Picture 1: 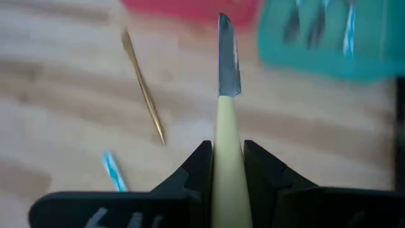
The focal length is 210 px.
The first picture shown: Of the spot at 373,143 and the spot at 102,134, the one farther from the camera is the spot at 102,134.
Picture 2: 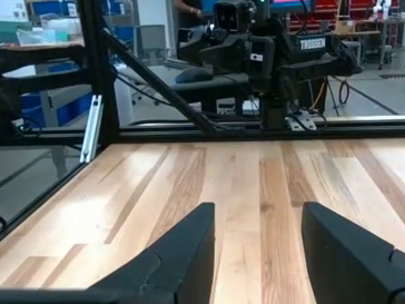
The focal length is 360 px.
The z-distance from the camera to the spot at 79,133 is 882 mm.
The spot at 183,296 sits 64 mm from the camera.
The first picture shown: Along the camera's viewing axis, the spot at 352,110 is 283 mm out.
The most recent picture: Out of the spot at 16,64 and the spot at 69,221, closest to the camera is the spot at 69,221.
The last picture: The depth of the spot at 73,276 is 375 mm.
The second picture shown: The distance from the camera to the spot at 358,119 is 808 mm.
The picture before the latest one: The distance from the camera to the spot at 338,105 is 287 mm.
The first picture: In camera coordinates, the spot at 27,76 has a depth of 359 mm.
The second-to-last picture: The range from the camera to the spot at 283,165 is 76 mm.
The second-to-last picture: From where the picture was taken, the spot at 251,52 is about 328 mm away.
